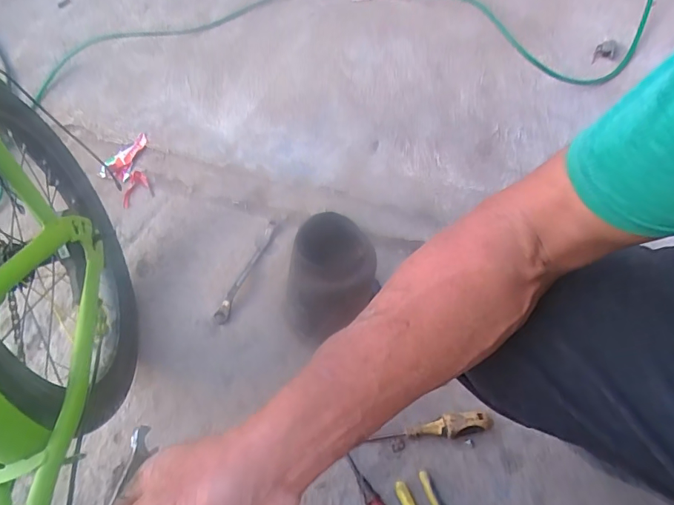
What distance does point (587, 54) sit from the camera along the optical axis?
910 millimetres

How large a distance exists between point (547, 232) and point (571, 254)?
0.03 metres

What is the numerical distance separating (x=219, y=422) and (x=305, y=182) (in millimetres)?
480

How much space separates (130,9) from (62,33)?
17.4 centimetres

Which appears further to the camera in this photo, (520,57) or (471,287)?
(520,57)

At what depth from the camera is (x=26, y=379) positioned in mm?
388

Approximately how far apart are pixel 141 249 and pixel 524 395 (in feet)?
2.23

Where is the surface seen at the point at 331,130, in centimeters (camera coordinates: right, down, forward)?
(-1.3, -25.1, 89.7)

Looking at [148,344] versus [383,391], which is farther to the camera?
[148,344]

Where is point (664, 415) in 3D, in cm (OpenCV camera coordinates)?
(26.0, 13.0, 36.7)

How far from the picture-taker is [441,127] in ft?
2.87

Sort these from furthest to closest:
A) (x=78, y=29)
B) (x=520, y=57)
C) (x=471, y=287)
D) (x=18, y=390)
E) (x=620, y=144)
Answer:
(x=78, y=29) → (x=520, y=57) → (x=18, y=390) → (x=471, y=287) → (x=620, y=144)

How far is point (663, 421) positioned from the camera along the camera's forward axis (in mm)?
366

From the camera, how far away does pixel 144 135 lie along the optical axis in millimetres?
942

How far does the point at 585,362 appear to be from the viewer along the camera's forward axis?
38.3cm

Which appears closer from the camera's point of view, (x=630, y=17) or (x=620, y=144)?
(x=620, y=144)

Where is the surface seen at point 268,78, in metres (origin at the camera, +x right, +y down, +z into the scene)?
(-0.158, -0.394, 0.979)

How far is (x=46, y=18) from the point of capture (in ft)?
3.39

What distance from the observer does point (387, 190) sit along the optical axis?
2.798 ft

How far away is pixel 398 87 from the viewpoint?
91.9cm

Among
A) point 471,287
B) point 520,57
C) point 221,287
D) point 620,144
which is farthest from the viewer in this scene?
point 520,57

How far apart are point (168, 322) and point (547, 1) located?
1.01 metres

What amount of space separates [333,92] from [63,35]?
694mm
